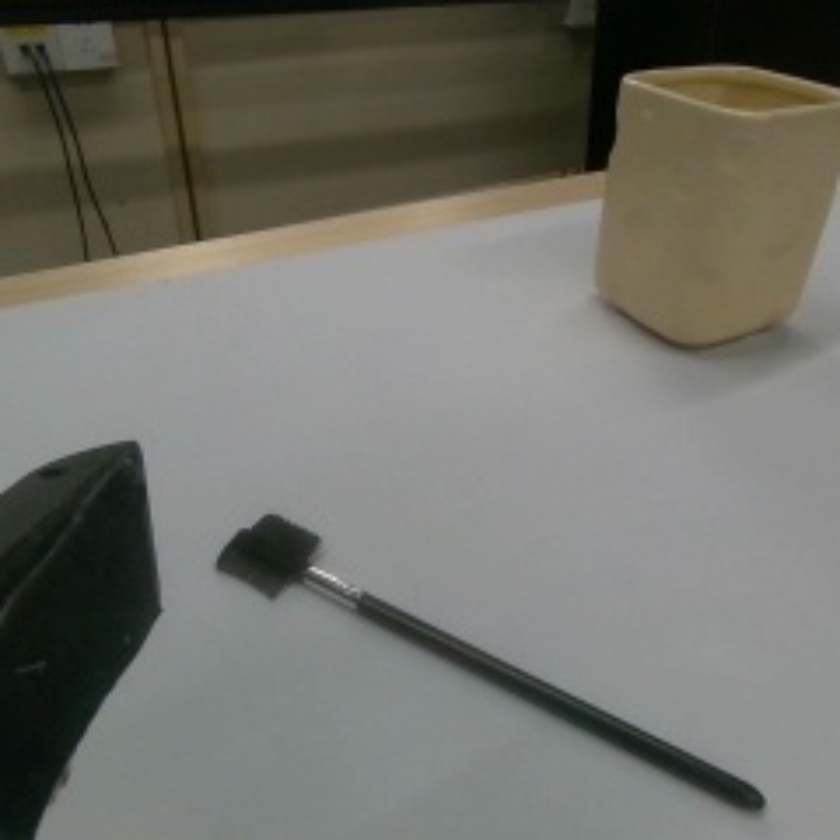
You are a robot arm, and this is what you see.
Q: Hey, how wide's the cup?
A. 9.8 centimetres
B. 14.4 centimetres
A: A. 9.8 centimetres
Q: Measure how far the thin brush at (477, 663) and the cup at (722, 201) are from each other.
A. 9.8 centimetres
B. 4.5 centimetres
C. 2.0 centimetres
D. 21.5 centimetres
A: D. 21.5 centimetres
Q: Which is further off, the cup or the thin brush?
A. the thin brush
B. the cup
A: B. the cup
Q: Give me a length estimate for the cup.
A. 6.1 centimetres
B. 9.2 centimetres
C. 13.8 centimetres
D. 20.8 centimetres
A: C. 13.8 centimetres
